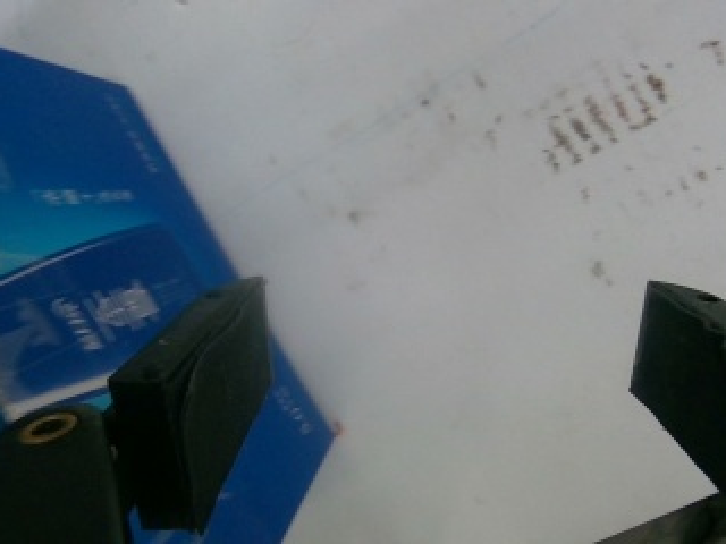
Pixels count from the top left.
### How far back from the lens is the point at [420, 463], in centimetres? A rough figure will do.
31 cm

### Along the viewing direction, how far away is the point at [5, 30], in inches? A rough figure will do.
12 in

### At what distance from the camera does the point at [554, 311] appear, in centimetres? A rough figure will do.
28 cm

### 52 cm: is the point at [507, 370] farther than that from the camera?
nope

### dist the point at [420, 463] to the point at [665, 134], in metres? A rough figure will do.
0.24 m

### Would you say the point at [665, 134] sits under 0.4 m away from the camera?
yep

